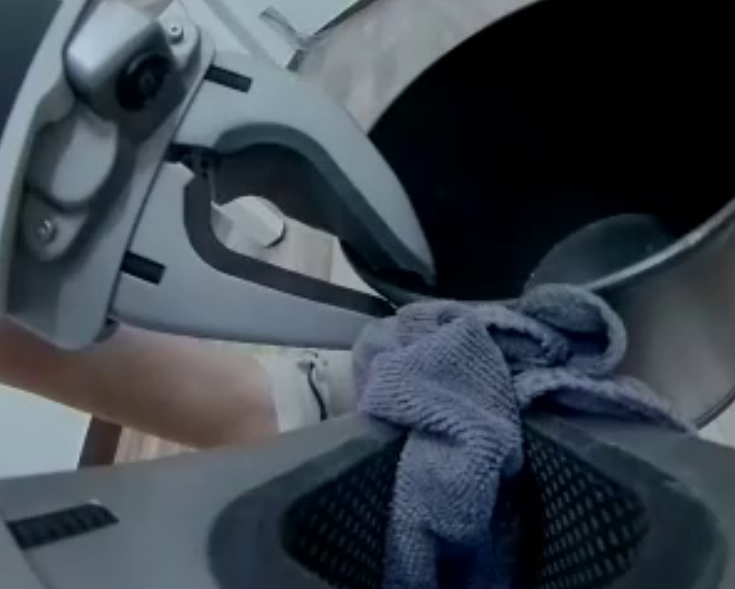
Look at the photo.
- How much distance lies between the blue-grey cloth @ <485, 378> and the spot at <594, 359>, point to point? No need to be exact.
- Close to 3 cm.
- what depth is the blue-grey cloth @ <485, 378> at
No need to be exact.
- It's roughly 9 cm from the lens.
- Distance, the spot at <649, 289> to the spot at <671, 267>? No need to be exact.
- 1 cm or so.
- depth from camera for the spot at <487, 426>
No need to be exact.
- 8 cm or so.
